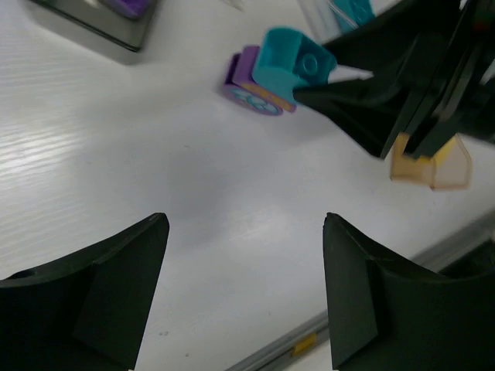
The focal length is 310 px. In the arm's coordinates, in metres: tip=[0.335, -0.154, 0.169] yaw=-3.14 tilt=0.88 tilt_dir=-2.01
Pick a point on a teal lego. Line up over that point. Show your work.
Teal lego: at (291, 62)
Where the gripper would land: (164, 189)
Offset right in the picture ≈ 0.061 m
Offset up in the picture ≈ 0.096 m
Picture right, in the arm's axes = (cos(yaw), sin(yaw)) = (cos(-3.14), sin(-3.14)) = (-1.000, -0.002)
Picture up, in the arm's axes = (-sin(yaw), cos(yaw)) = (0.002, -1.000)
Move = offset right × picture right + offset up × picture up = 0.061 × (-1.000, -0.002) + 0.096 × (0.002, -1.000) = (-0.061, -0.096) m
New position = tip + move = (0.335, -0.154) + (-0.061, -0.096) = (0.274, -0.250) m
Distance to move = √((-0.061)² + (-0.096)²) = 0.114 m
Lined up already (within 0.02 m)? 0.114 ≥ 0.02, so no
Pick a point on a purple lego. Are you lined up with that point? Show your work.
Purple lego: at (241, 89)
Where the gripper would land: (164, 189)
Offset right in the picture ≈ 0.052 m
Offset up in the picture ≈ 0.088 m
Picture right, in the arm's axes = (cos(yaw), sin(yaw)) = (cos(-3.14), sin(-3.14)) = (-1.000, -0.002)
Picture up, in the arm's axes = (-sin(yaw), cos(yaw)) = (0.002, -1.000)
Move = offset right × picture right + offset up × picture up = 0.052 × (-1.000, -0.002) + 0.088 × (0.002, -1.000) = (-0.052, -0.088) m
New position = tip + move = (0.335, -0.154) + (-0.052, -0.088) = (0.283, -0.242) m
Distance to move = √((-0.052)² + (-0.088)²) = 0.102 m
Lined up (within 0.02 m)? 0.102 ≥ 0.02, so no
